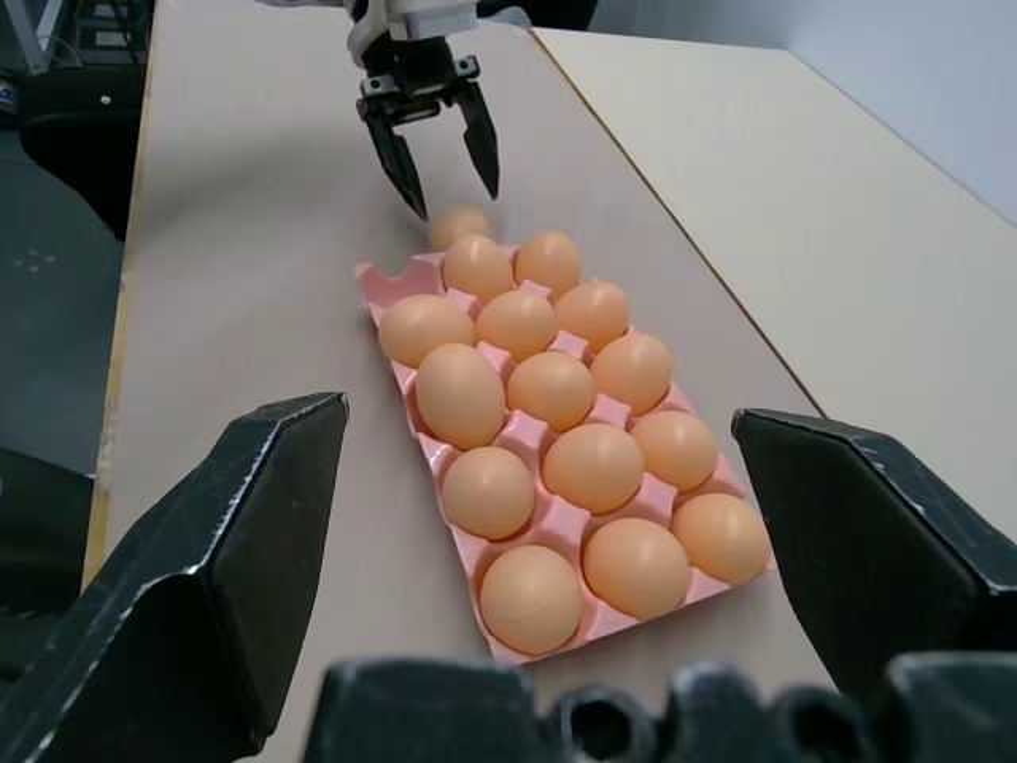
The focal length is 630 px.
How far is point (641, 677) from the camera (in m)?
0.25
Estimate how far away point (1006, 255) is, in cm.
56.0
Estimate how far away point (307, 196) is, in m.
0.44
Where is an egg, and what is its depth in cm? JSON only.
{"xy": [638, 571], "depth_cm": 24.1}
